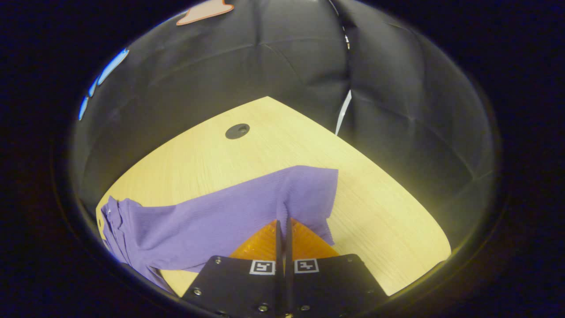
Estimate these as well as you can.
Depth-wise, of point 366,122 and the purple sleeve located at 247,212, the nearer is the purple sleeve located at 247,212.
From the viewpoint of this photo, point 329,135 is 9.9 in away.
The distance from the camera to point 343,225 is 5.6 in.
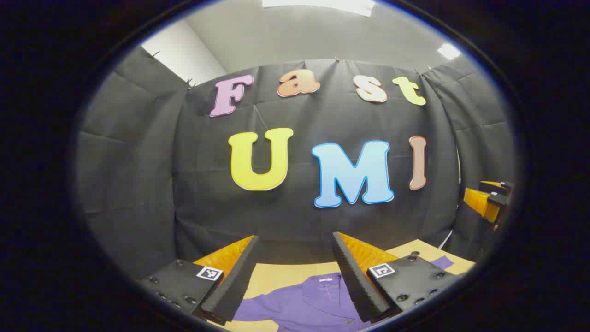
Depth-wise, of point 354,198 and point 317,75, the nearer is point 354,198.
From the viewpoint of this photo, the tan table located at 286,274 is 21.7 in away.
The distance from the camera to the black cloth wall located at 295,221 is 27.4 in.
